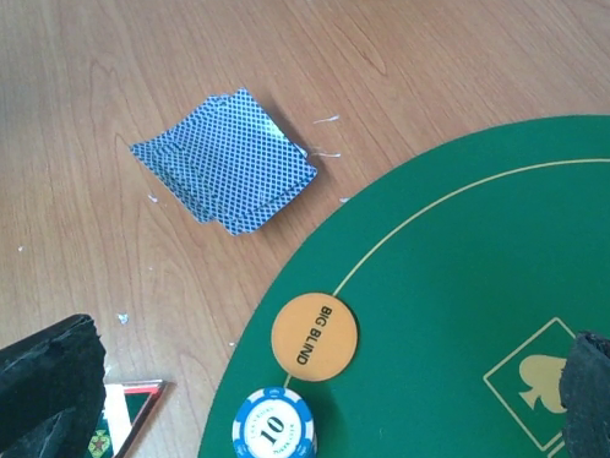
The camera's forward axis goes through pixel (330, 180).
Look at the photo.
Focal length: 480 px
**From the spot where the gripper fingertips meet, where is the blue-and-white chip? I want three numbers in cm, along the camera axes x forward, y right, z up.**
(13.3, -2.8, -9.4)

